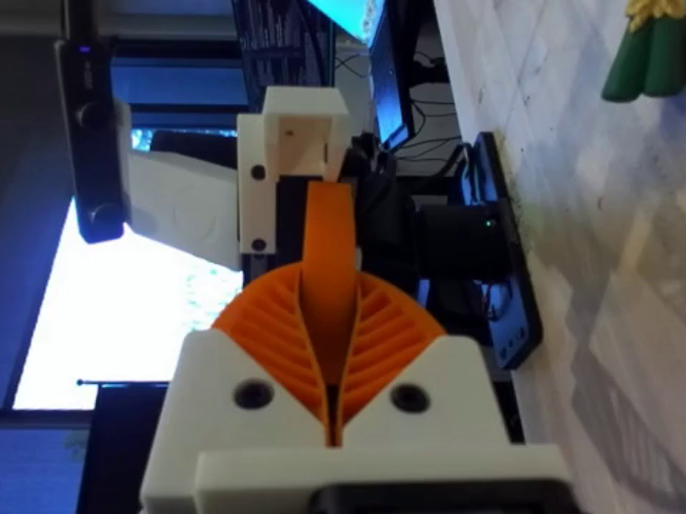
Estimate how far from the lens pixel [47, 421] is.
Options: 2.03 m | 1.29 m | 0.52 m | 0.82 m
-> 2.03 m
How far is it from pixel [448, 132] over to pixel [47, 421]?
Options: 4.26 m | 17.16 m | 8.55 m | 2.12 m
-> 2.12 m
Estimate how far from the lens pixel [448, 132] is.
Options: 4.09 m | 2.47 m
-> 2.47 m
At what distance from the camera does pixel [92, 301] appear?
Options: 8.11 m | 4.40 m | 2.39 m | 1.30 m
-> 2.39 m
